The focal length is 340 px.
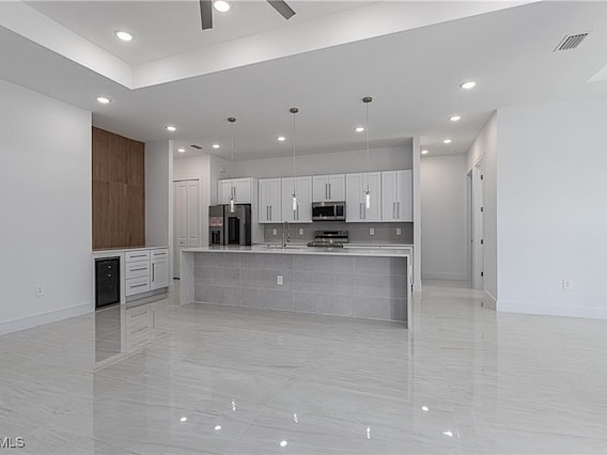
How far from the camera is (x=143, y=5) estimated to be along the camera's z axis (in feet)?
9.48

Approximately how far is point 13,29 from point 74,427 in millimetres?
3220

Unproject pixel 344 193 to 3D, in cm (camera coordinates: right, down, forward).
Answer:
(85, -70, 703)

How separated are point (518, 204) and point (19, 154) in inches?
254

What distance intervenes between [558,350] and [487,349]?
66 centimetres

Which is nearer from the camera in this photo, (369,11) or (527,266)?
(369,11)

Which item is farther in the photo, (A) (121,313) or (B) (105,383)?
(A) (121,313)

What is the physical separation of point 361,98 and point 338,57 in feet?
3.87

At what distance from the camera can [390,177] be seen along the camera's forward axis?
674cm

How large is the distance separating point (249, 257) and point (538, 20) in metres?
4.11

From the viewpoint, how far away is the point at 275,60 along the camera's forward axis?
10.9 ft

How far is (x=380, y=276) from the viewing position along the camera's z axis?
4418 mm

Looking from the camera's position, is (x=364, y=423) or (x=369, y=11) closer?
(x=364, y=423)

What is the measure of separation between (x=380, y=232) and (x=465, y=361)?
438cm

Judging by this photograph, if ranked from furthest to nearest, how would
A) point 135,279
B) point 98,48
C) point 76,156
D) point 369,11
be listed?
point 135,279 > point 76,156 > point 98,48 > point 369,11

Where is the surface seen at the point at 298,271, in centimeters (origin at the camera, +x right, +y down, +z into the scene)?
(-7, 63, 479)

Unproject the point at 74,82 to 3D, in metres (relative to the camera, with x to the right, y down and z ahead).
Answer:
(-2.65, -1.67, 3.80)

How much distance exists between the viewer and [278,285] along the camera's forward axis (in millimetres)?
4900

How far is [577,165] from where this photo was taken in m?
4.59

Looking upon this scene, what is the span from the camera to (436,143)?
6727mm

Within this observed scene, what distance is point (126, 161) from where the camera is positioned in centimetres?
611

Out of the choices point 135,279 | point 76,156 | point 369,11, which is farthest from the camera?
point 135,279

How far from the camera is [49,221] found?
4.23 m
